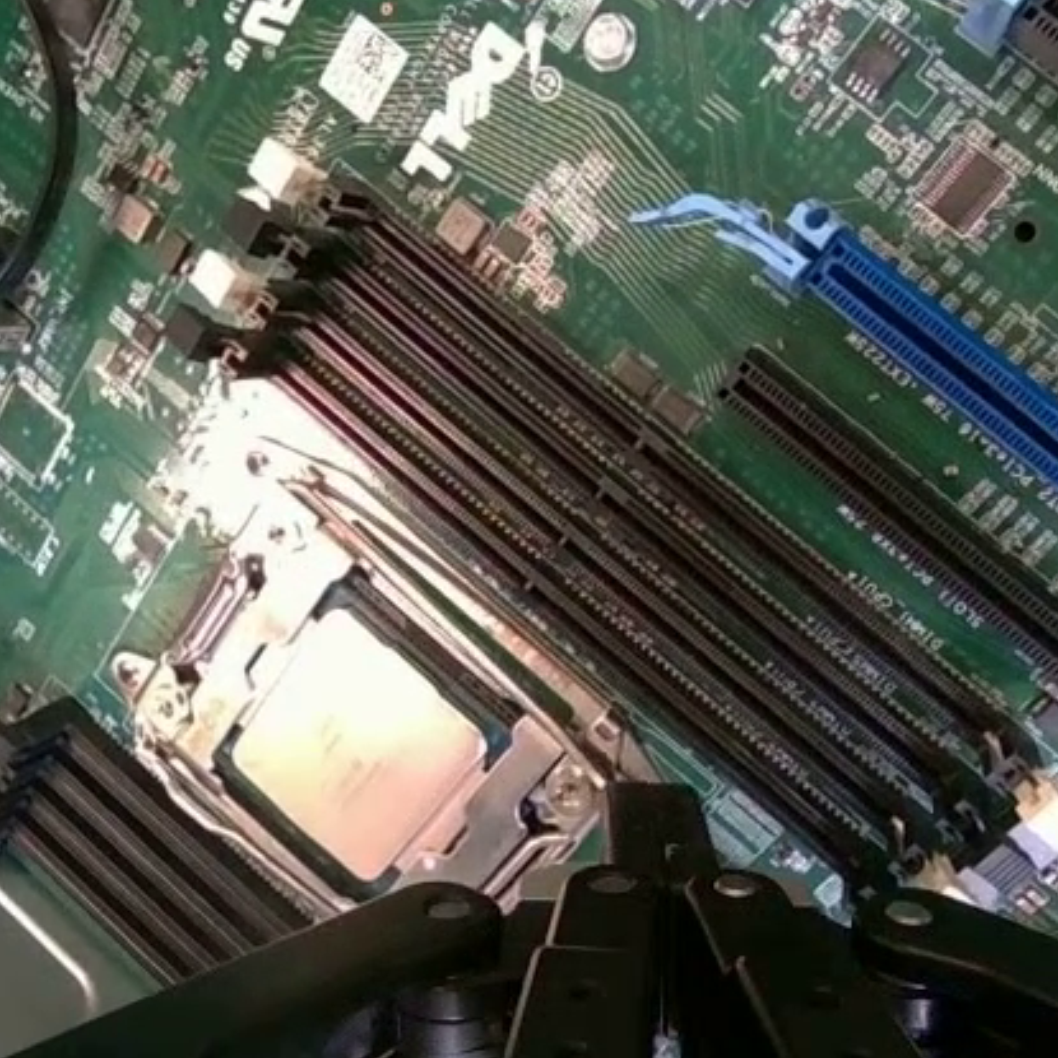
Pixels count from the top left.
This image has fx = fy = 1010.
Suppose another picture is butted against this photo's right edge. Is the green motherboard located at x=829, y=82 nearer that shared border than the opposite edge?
yes
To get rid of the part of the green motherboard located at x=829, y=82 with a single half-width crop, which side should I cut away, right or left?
right
